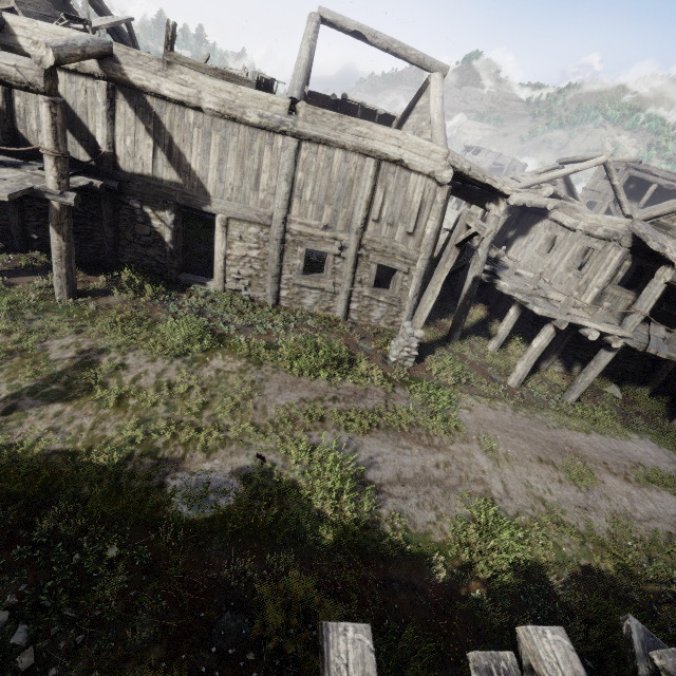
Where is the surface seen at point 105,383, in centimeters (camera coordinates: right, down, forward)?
(-466, 92, 676)

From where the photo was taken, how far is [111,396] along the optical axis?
6.47m

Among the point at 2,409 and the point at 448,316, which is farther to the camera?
the point at 448,316

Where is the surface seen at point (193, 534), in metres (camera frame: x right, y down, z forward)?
(-2.18, 2.98, 5.12)

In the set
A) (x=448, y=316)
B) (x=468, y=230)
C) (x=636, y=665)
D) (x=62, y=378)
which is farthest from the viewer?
(x=448, y=316)

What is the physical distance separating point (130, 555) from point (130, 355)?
4.27 metres

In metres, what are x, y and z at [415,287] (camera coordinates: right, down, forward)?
(2.70, -1.75, 11.77)

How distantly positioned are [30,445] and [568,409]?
556 inches

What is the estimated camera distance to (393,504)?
250 inches

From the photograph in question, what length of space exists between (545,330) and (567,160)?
1837 cm

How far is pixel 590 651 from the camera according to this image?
5.40 meters

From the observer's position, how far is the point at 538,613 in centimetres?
558

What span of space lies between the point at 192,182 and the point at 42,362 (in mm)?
6042

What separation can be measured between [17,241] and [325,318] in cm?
942

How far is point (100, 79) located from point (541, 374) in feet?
55.0

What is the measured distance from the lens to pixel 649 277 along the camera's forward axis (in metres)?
12.5

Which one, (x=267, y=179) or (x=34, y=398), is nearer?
(x=34, y=398)

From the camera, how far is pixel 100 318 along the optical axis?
8.38 meters

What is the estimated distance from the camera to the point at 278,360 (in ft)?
29.3

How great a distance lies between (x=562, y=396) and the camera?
12266 mm

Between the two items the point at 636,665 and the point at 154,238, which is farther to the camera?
the point at 154,238

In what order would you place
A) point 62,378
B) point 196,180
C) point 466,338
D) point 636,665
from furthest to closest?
point 466,338
point 196,180
point 62,378
point 636,665

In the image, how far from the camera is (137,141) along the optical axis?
913 cm
